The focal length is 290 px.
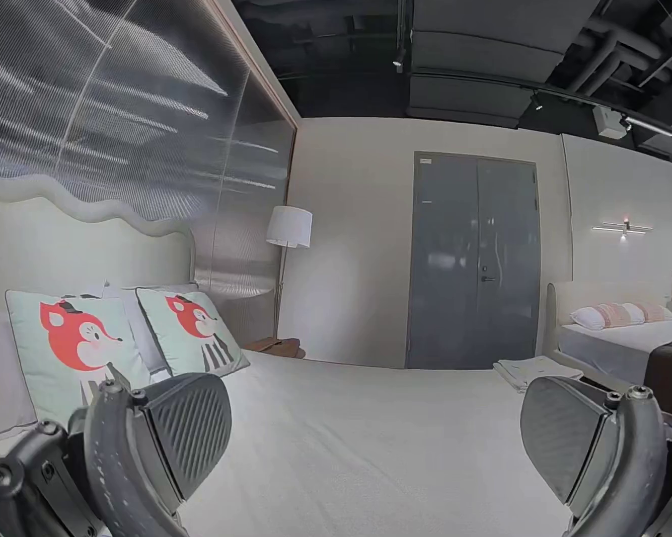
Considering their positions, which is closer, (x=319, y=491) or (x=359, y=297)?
(x=319, y=491)

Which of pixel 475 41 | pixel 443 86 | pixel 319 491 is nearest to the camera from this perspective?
pixel 319 491

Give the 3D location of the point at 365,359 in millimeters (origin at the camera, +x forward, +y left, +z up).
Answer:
(2874, -283, -952)

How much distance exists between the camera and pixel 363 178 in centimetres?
295.7

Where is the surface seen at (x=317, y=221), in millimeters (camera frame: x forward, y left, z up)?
(3029, 204, 499)

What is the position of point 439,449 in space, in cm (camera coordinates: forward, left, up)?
(59.7, -23.8, -46.4)

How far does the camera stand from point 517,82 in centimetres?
185.9

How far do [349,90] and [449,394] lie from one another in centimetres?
341.1

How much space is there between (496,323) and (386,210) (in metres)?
1.67

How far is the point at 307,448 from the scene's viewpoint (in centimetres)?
62.7

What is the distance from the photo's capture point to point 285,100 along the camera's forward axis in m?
2.59

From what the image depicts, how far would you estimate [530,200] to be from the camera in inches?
101.55

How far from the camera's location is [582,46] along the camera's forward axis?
1628 mm

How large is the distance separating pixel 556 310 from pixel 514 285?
54.2 cm

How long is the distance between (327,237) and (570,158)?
120.95 inches

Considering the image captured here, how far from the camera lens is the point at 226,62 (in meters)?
1.64

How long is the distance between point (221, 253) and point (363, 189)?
1652 mm

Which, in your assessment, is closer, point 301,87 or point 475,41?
point 475,41

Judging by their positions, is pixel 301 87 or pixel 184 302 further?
pixel 301 87

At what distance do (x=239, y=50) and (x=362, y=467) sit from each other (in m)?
2.57

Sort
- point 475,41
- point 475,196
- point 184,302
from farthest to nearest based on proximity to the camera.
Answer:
1. point 475,196
2. point 475,41
3. point 184,302

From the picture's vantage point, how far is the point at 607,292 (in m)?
2.13

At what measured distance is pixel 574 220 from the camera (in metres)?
2.43
